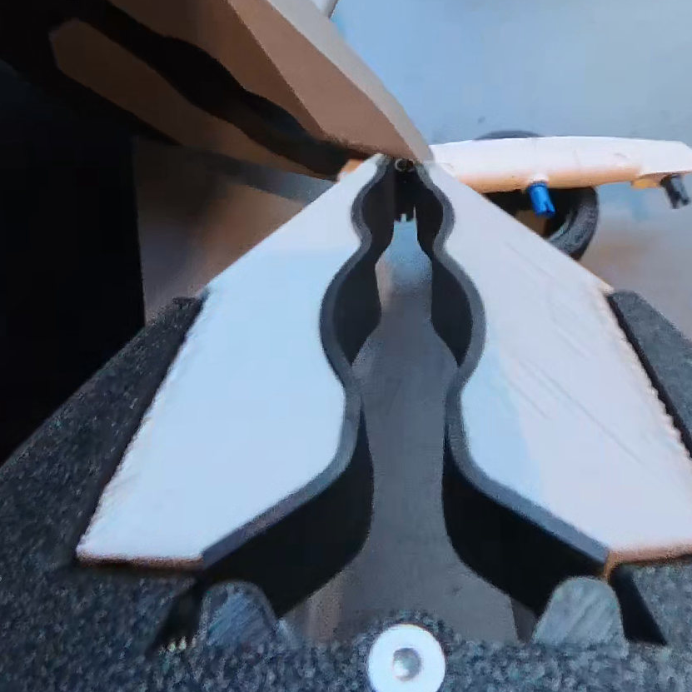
Check whether the distance from the camera to pixel 136,388 exceeds 39 mm.
Yep.
For pixel 89,208 and pixel 381,547, whose distance to the camera is larger?
Pixel 89,208.
What's the spatial distance between pixel 89,208 and pixel 400,488, in millimetres?
~233 mm.
Pixel 475,404 or pixel 81,100: which one is farther away from the camera?
Pixel 81,100.
Give the depth of pixel 59,60 relative to the camera. Give it in millimetres.
~174 mm.
What's the range from the camera to pixel 400,488, in millimetres?
~173 mm.
